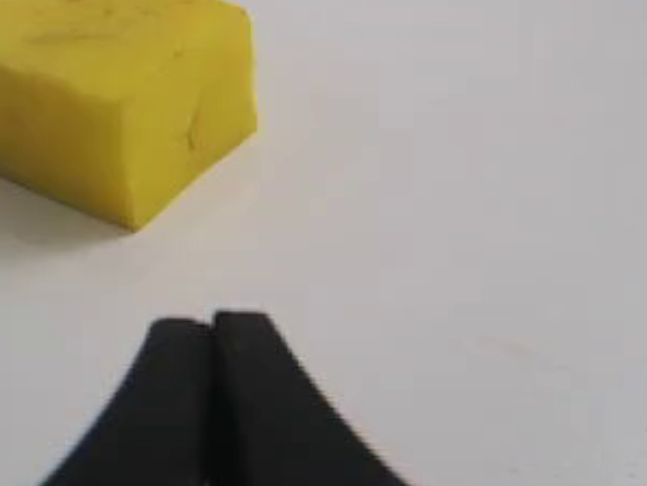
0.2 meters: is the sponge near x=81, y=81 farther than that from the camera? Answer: Yes
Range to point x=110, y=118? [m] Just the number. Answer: 0.402
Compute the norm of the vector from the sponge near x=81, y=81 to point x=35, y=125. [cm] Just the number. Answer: 3.2
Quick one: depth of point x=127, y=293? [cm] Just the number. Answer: 40.5
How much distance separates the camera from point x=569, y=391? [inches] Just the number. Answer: 14.9
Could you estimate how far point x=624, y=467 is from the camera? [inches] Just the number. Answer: 13.9
